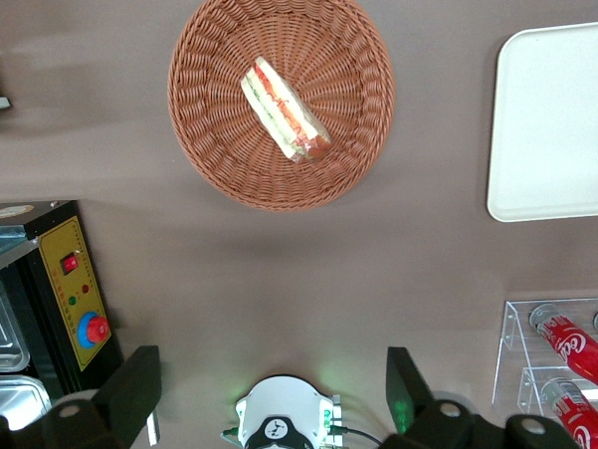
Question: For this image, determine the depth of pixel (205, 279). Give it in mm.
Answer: 663 mm

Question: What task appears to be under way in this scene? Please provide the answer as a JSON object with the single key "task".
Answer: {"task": "handling food and drink items on a tabletop"}

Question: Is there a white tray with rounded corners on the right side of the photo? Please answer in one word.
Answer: Yes

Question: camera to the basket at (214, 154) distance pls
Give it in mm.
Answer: 555 mm

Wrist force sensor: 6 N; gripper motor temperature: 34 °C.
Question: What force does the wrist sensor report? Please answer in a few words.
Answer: 6 N

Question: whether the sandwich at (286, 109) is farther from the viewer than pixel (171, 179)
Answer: nope

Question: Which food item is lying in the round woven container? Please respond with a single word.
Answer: Sandwich

